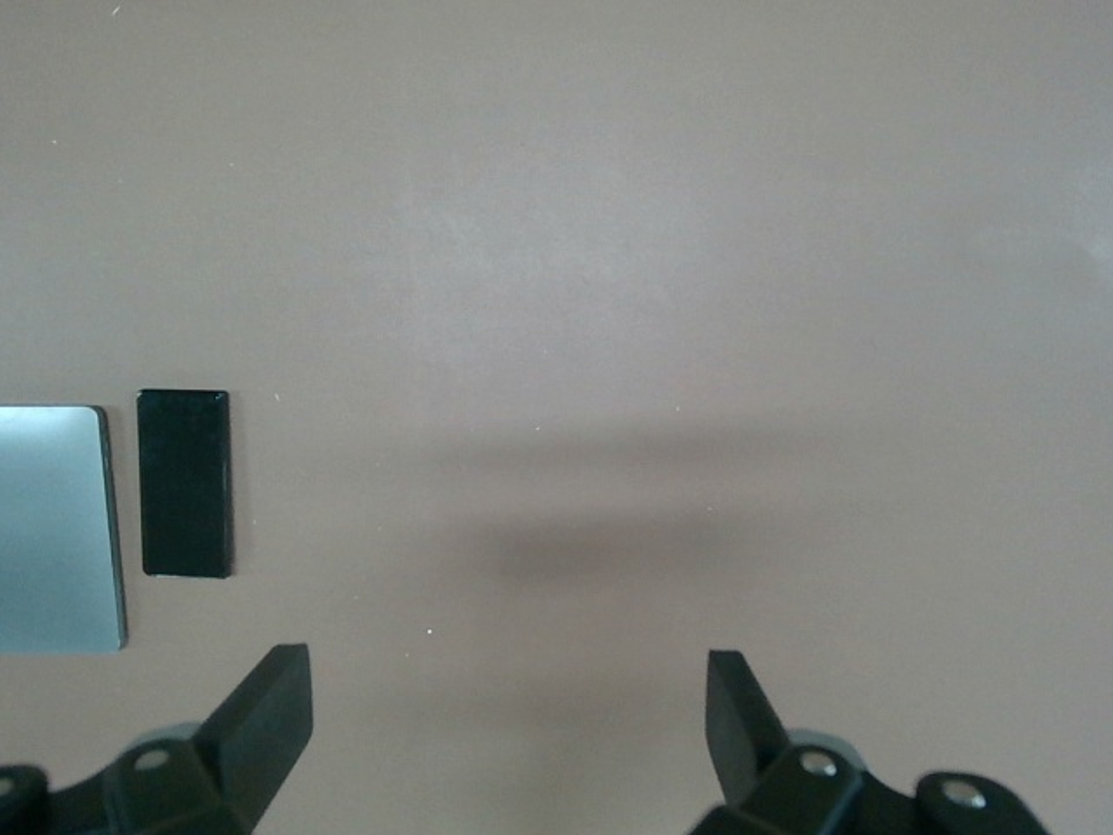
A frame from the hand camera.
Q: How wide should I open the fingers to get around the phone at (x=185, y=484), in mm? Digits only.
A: 75
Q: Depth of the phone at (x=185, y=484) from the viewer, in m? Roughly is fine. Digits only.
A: 0.55
